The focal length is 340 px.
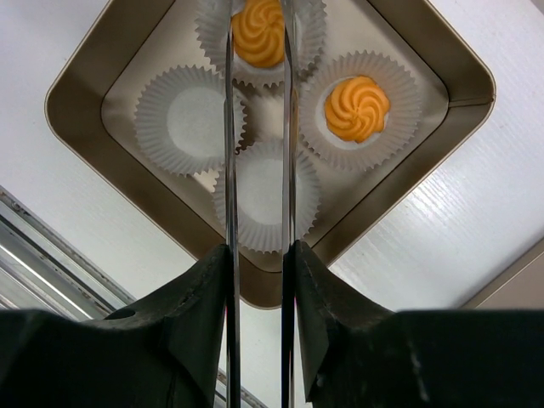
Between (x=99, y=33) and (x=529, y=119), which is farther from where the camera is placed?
(x=529, y=119)

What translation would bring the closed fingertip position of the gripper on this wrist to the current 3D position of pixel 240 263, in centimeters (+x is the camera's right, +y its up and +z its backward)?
(-1.8, -2.2, -9.6)

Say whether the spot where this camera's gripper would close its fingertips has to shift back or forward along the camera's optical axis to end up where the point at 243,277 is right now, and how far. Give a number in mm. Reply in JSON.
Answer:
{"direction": "forward", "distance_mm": 79}

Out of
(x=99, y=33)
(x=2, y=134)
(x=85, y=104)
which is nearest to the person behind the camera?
(x=99, y=33)

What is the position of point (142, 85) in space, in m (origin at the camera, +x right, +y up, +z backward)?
(-0.091, 0.084, -0.231)

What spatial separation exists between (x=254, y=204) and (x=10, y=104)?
0.193 meters

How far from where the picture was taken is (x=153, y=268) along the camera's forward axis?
0.267 m

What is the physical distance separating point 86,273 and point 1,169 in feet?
0.335

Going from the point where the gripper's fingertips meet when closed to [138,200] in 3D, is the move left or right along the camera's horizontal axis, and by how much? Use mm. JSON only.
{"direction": "left", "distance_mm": 76}

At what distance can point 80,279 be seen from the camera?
282 millimetres

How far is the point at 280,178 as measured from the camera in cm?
23.4

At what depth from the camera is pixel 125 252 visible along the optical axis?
0.870ft

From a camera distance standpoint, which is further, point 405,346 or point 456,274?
point 456,274

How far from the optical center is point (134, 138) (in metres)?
0.240

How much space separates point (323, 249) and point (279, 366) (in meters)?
0.122

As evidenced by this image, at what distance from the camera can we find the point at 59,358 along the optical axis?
3.6cm

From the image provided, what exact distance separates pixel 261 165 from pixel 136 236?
11.6 cm

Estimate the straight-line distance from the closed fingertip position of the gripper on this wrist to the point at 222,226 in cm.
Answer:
10.7

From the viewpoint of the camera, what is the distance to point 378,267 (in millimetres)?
253

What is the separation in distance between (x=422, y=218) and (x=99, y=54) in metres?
0.235

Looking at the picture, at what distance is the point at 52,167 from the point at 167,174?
0.090m

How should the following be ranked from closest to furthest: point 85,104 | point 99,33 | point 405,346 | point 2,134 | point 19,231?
1. point 405,346
2. point 99,33
3. point 85,104
4. point 2,134
5. point 19,231

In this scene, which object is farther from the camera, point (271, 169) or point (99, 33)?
point (271, 169)

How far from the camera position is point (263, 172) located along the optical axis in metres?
0.233

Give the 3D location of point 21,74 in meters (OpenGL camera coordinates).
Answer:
(-0.179, 0.094, -0.236)

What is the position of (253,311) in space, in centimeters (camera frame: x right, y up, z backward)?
(-1.6, -8.4, -27.0)

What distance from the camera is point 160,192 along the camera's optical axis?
0.234 metres
